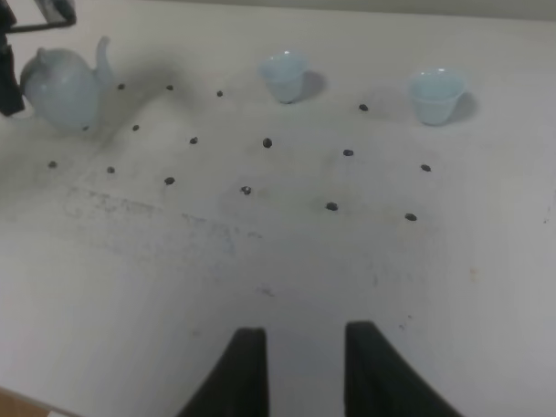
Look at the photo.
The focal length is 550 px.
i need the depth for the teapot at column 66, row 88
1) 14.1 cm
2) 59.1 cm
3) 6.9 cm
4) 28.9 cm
2)
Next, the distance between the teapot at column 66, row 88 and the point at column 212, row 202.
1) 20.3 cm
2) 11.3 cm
1)
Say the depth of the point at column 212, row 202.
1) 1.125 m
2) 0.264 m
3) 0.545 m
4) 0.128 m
3)
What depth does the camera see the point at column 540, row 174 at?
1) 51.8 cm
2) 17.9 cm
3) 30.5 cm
1)
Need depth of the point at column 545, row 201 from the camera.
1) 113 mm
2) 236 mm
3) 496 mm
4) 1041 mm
3)
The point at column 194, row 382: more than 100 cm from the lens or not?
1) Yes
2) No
2)
